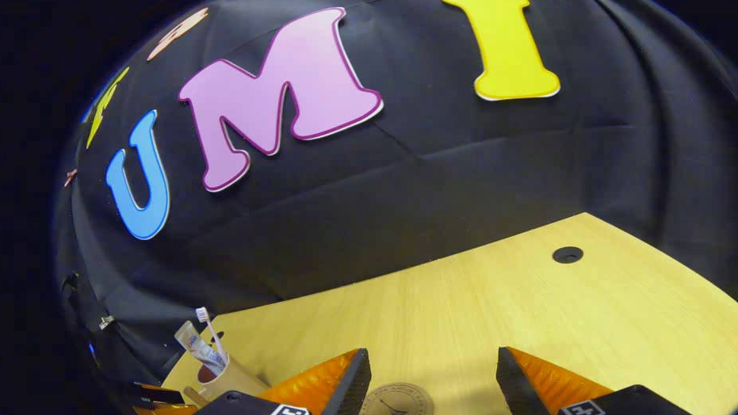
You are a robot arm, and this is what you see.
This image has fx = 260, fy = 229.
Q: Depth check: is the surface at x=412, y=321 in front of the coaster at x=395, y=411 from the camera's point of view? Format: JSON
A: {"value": false}
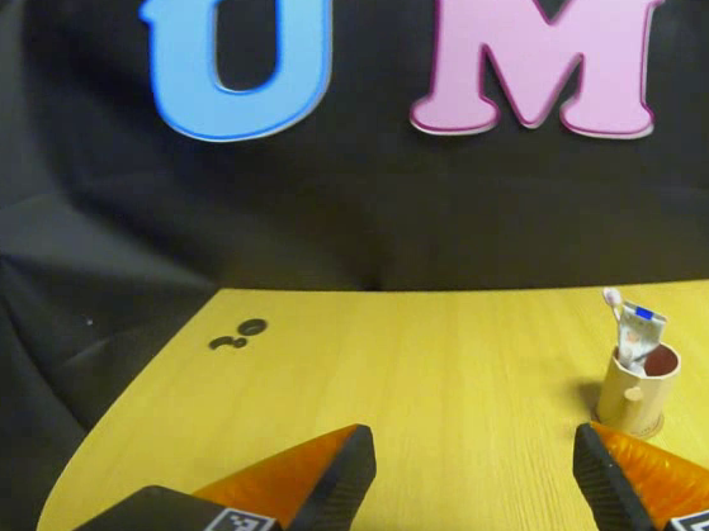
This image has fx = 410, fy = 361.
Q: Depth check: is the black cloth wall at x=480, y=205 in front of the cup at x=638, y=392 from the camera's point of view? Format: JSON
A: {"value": false}
